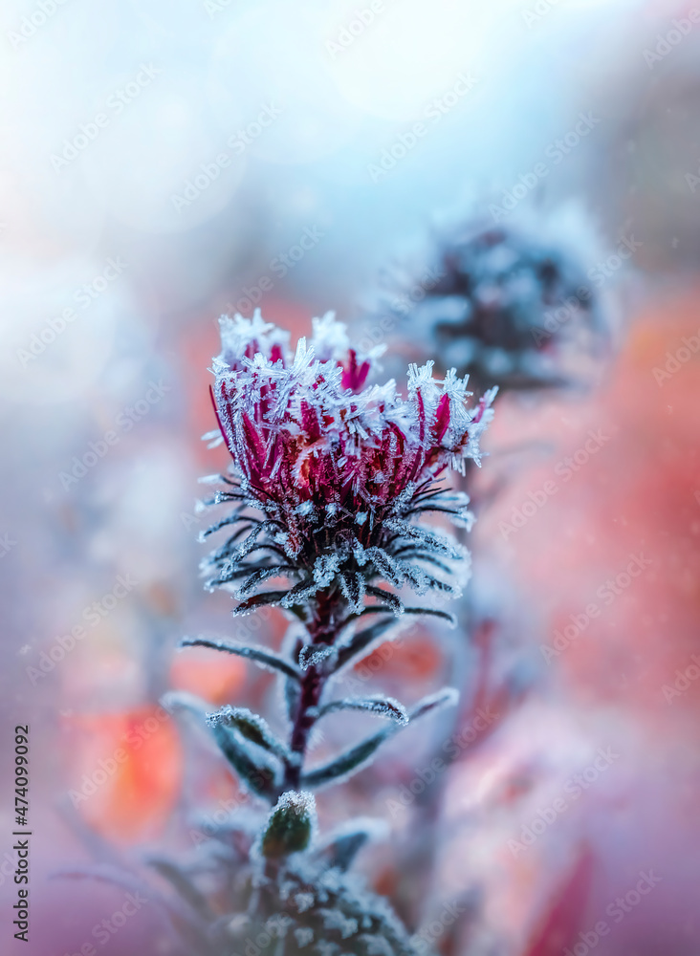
depth to the frost-covered leaf at x=372, y=745 (cm)	6.6
range the frost-covered leaf at x=372, y=745 to the frost-covered stem at x=312, y=684 (cm)	0.7
